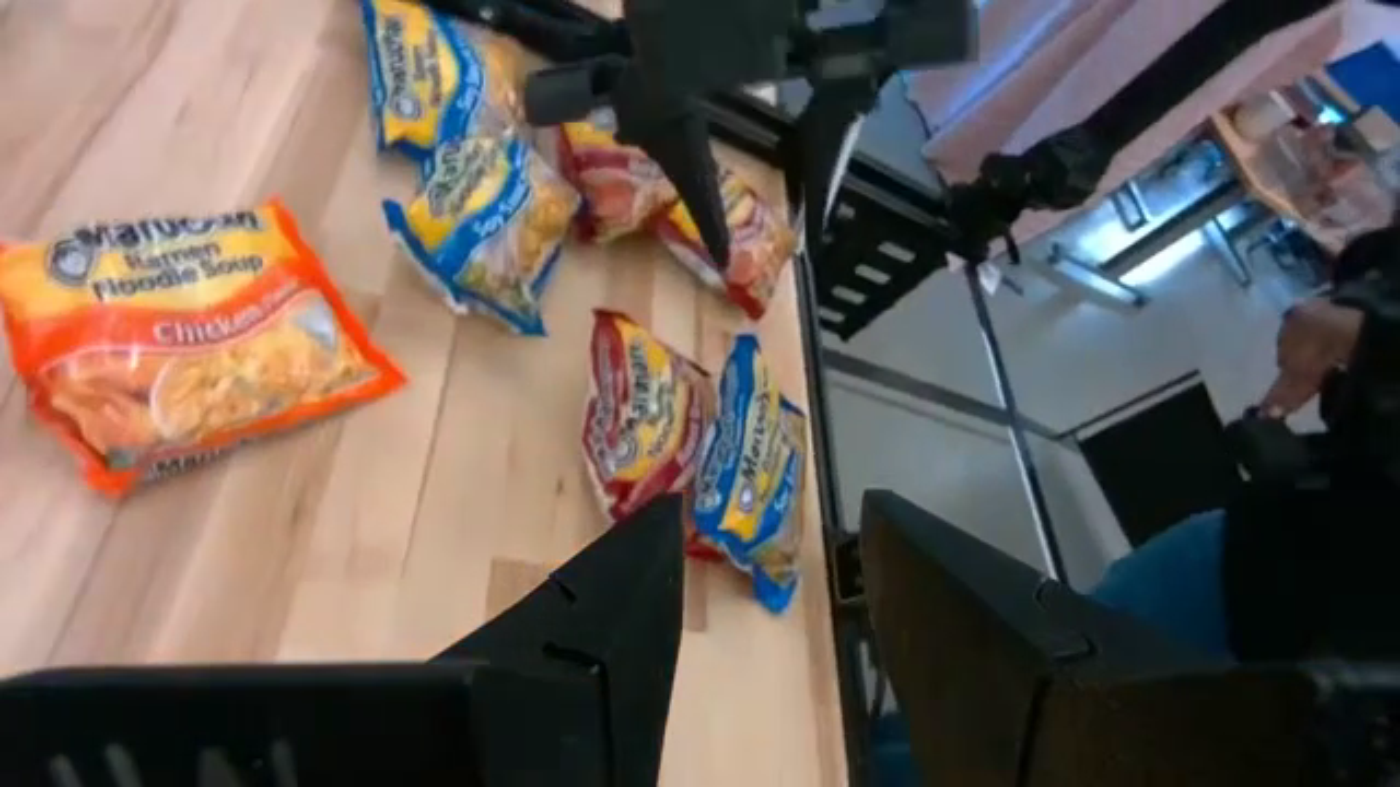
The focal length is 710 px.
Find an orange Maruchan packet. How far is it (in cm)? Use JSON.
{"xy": [191, 346], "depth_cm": 31.7}
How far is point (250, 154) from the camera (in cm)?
41.9
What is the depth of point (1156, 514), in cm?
200.0
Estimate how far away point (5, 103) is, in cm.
36.2
